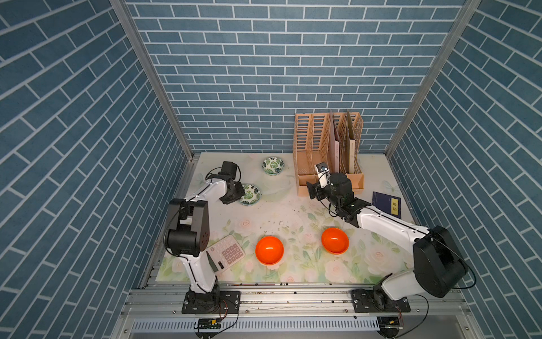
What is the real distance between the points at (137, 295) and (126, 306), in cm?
4.1
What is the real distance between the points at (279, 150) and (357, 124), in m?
0.457
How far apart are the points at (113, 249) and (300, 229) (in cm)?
69.0
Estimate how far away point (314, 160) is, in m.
1.196
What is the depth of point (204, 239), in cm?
52.8
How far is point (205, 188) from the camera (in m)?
0.612
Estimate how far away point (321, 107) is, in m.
1.024
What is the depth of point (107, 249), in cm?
66.9
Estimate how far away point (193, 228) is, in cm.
50.4
